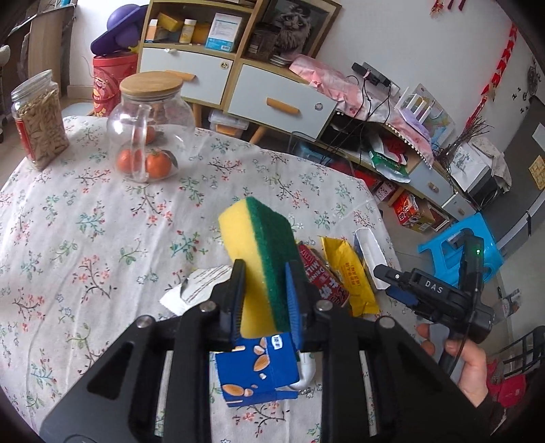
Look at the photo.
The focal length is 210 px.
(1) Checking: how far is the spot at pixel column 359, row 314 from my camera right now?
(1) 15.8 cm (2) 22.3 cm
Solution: 2
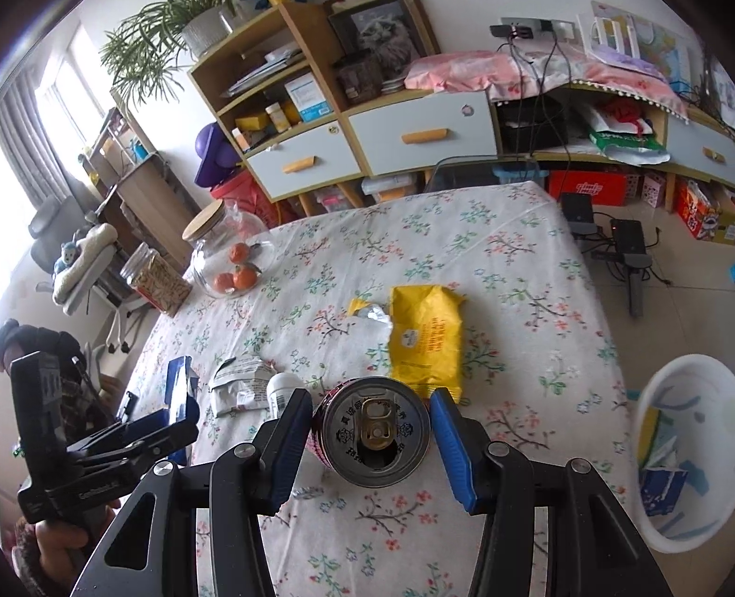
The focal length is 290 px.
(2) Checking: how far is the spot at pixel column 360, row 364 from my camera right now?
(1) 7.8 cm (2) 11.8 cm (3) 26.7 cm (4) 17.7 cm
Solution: 3
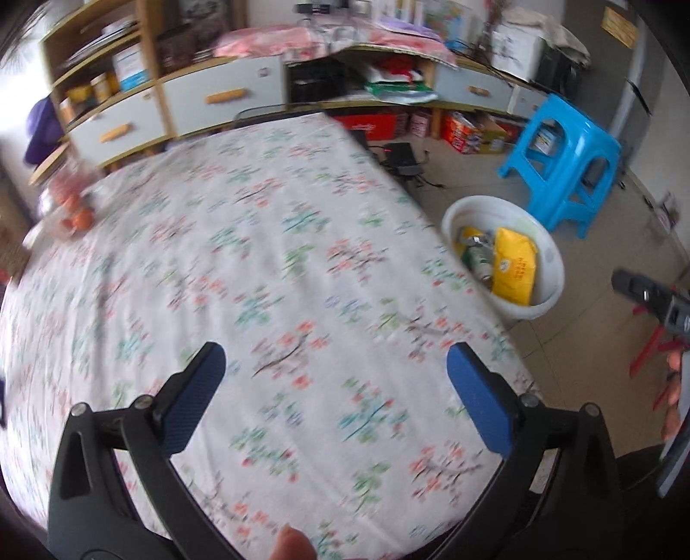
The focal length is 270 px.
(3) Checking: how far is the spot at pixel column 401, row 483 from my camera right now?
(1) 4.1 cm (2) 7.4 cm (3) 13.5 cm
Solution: 3
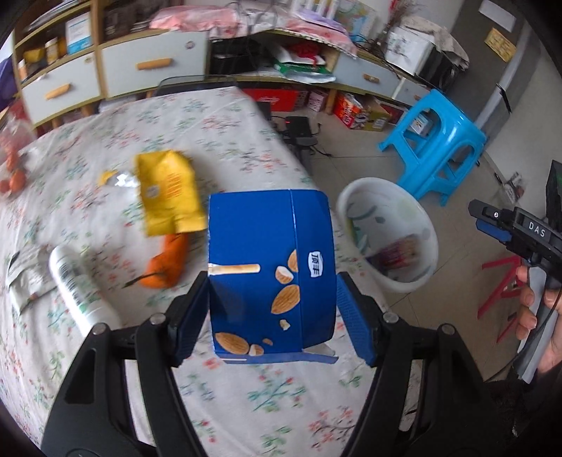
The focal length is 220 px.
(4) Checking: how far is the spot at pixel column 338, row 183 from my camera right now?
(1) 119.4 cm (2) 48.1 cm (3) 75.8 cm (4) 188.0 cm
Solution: 3
